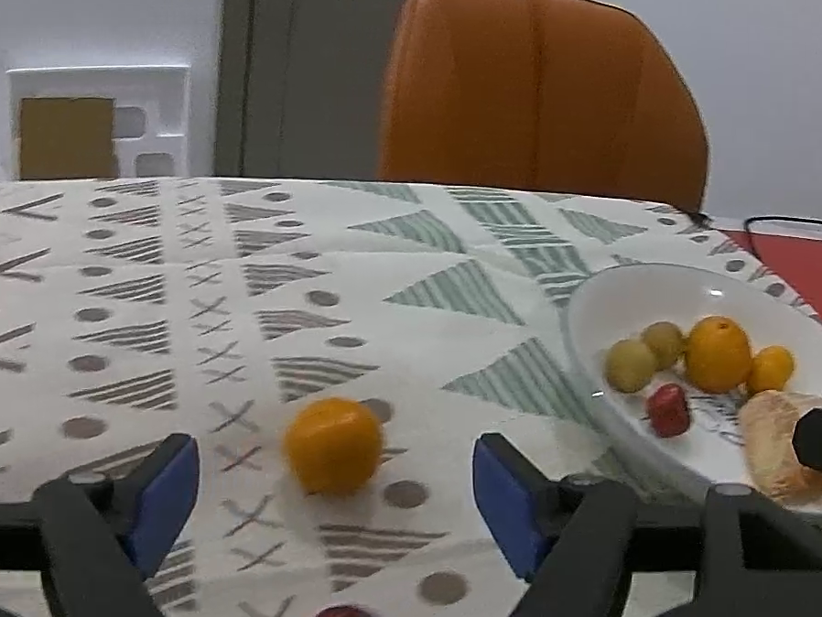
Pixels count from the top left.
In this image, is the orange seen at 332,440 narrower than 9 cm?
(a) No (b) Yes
b
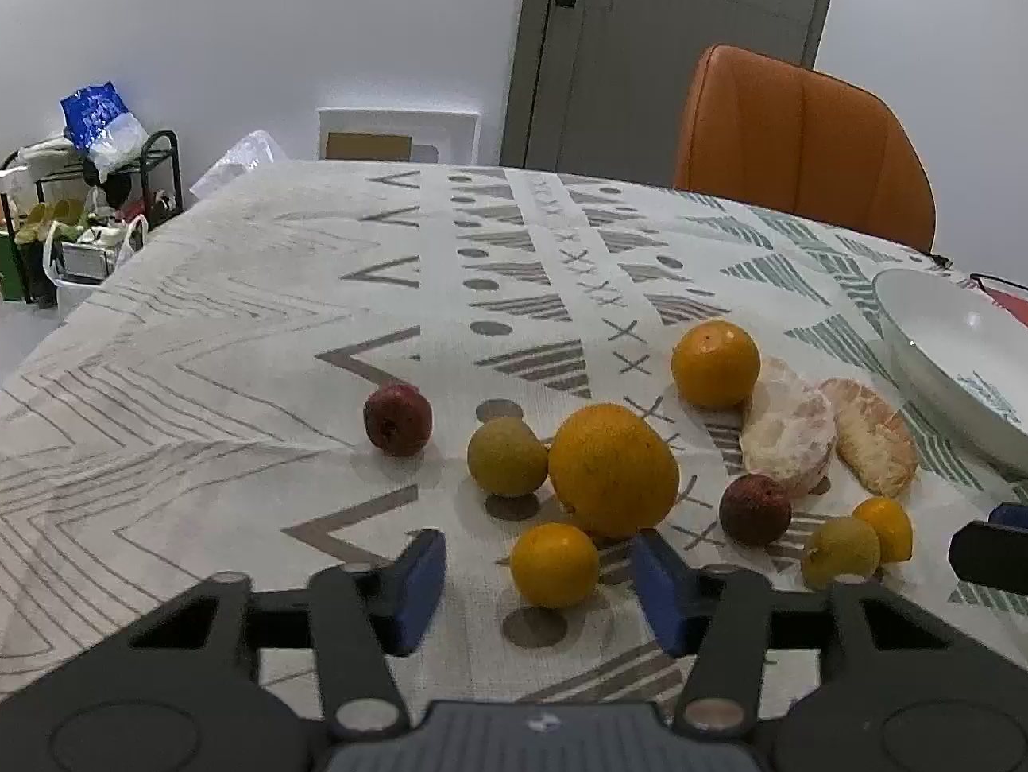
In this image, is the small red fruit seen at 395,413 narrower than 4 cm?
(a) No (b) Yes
b
